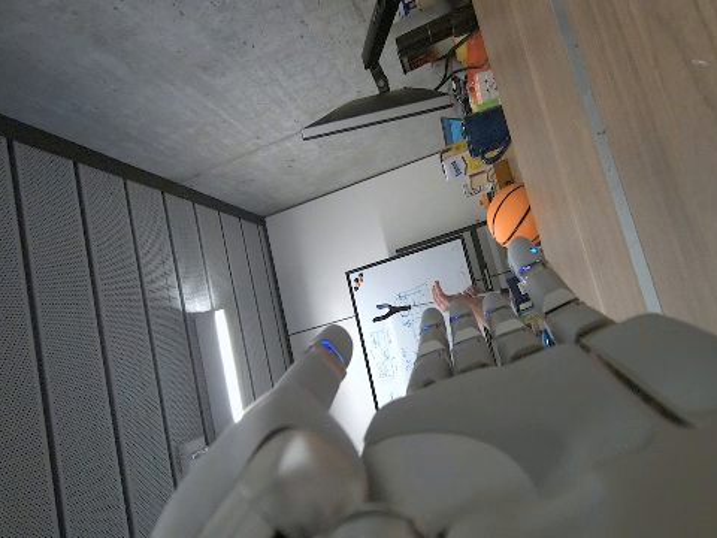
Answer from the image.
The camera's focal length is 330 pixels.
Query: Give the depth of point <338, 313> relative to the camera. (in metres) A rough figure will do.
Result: 2.49
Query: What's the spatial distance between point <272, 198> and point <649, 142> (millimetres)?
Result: 2451
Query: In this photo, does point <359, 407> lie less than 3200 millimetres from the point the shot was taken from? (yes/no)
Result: Yes
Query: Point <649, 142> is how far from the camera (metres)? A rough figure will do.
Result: 0.17
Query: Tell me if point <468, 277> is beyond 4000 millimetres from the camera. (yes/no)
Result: No
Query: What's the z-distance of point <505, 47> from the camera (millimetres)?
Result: 414
